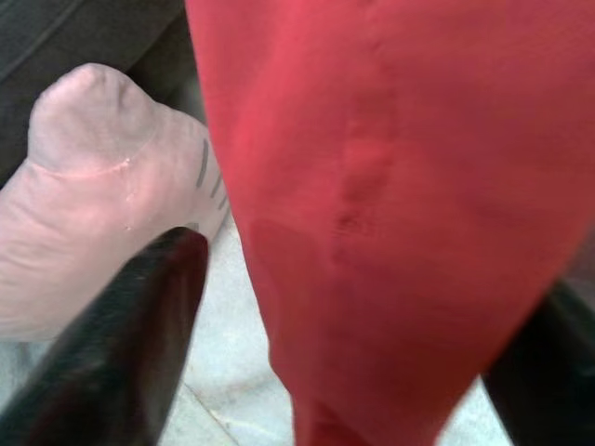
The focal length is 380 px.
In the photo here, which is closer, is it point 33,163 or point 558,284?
point 558,284

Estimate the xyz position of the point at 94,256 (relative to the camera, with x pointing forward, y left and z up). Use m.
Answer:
(0.461, 0.254, -0.043)

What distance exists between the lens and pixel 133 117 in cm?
43.7

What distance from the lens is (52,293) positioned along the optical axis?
1.516ft

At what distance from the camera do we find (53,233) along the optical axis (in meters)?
0.423

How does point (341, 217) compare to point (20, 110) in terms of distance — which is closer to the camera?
point (341, 217)

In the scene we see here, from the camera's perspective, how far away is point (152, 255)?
0.079 metres

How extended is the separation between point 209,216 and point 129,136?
193 millimetres

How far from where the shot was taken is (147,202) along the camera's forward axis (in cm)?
46.8

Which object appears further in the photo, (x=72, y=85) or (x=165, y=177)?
(x=165, y=177)

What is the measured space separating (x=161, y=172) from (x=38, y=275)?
7.30 inches

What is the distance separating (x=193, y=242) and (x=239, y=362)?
2.077ft

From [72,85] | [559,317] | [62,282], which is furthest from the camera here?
[62,282]

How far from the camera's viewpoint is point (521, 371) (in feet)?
0.219

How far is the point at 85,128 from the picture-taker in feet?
1.299

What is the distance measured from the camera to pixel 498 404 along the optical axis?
0.071 meters

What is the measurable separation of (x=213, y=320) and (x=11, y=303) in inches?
12.10

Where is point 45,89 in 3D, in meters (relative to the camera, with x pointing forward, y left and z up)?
(0.389, 0.266, 0.137)

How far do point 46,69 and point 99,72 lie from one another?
0.159 ft

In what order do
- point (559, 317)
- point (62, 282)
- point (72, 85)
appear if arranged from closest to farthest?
point (559, 317)
point (72, 85)
point (62, 282)

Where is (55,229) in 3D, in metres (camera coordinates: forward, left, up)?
(0.422, 0.277, -0.009)

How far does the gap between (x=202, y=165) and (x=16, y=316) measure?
29.7 centimetres

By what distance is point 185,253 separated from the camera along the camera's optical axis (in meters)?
0.084
